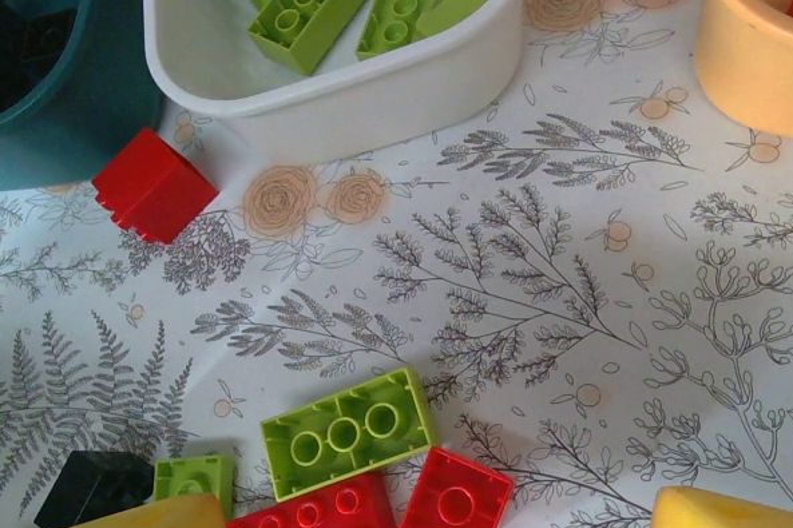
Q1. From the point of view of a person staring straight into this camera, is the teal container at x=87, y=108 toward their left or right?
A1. right

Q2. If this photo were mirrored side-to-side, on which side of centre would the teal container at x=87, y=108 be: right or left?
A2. right

